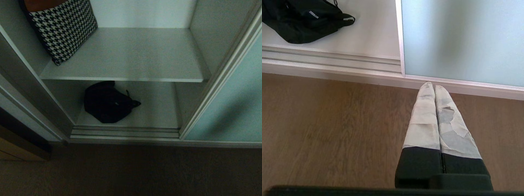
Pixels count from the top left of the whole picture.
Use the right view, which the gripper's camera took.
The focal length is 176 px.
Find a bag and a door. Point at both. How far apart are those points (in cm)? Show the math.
Bag: pixel (301, 20), depth ≈ 76.7 cm
Door: pixel (495, 41), depth ≈ 51.7 cm
Offset in the image plane ≈ 76.4 cm
Depth offset = 76.7 − 51.7 = 25.0 cm
Distance = √(offset in the image plane² + depth offset²) = √(76.4² + 25.0²) = 80.4 cm
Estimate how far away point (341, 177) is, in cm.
64.4
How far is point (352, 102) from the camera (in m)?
0.769
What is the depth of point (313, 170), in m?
0.648
